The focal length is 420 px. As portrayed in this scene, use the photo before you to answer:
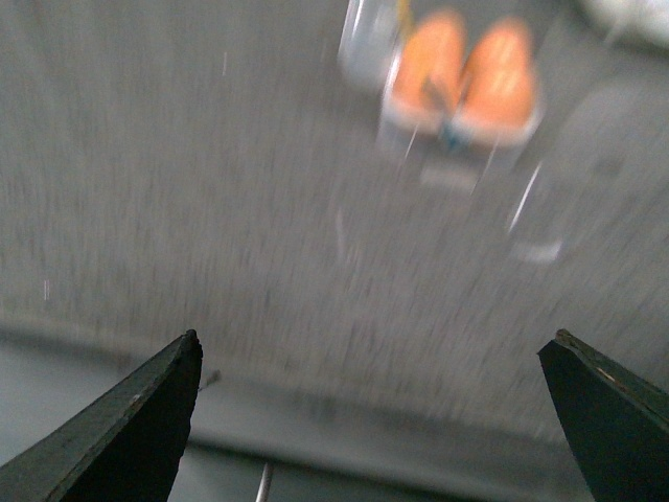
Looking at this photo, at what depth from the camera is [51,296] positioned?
20.0 cm

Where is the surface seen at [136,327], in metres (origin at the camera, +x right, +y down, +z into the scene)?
(-0.091, 0.033, 0.192)

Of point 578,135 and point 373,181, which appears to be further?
point 578,135

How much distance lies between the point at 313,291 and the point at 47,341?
0.402 feet

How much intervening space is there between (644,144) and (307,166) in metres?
0.258

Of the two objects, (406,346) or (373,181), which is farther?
(373,181)

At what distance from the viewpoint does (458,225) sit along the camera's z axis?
9.64 inches

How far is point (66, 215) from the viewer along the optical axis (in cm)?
23.2

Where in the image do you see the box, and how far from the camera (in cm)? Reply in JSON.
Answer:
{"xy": [452, 135], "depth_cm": 25.4}

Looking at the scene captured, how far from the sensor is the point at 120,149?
0.893 feet

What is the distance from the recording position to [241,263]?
218 millimetres

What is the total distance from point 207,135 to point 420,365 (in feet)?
0.682

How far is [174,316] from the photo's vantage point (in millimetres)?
197

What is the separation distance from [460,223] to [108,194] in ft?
0.684

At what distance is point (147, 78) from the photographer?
331mm

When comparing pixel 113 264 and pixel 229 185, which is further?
pixel 229 185

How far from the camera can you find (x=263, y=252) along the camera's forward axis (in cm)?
22.3

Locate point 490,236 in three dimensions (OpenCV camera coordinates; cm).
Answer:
(9.1, -1.2, 24.1)
